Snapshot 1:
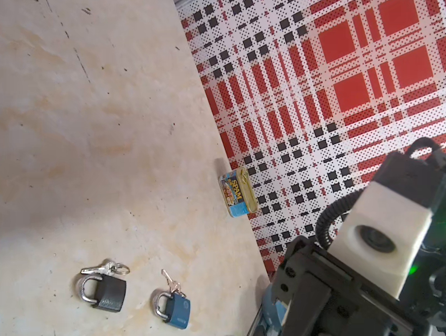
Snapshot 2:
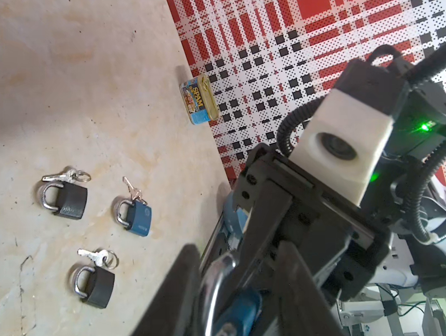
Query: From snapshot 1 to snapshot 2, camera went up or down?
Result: Down
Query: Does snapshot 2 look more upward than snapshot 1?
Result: No
